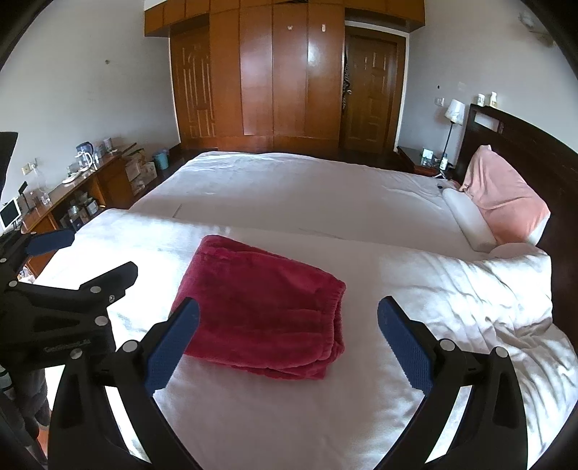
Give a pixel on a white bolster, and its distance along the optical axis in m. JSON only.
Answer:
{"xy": [469, 220], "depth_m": 0.926}

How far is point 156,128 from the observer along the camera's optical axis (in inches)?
108.72

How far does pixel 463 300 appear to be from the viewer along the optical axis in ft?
1.50

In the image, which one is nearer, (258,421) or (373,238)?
(258,421)

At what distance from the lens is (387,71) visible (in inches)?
97.13

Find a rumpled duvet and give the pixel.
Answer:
(506, 296)

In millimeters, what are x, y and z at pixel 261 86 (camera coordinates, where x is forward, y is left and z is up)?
(2447, 340, 1972)

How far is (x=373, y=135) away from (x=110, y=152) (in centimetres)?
372.1

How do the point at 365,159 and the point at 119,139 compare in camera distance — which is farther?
the point at 365,159

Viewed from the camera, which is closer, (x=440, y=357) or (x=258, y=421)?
(x=440, y=357)

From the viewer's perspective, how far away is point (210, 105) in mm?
2987

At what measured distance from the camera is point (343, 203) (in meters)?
1.12

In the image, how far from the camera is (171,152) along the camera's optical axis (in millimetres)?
3171

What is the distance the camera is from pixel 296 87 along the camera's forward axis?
2.40 metres

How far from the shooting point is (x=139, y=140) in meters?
2.49

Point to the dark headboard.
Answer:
(523, 144)

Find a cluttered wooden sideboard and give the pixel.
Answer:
[72,188]

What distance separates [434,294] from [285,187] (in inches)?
37.21

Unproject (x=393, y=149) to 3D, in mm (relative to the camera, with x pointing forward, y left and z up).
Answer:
(3110, -1693, 1405)

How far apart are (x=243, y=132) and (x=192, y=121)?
112.9cm

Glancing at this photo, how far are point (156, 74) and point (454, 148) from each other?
406.5cm

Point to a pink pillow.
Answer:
(506,199)
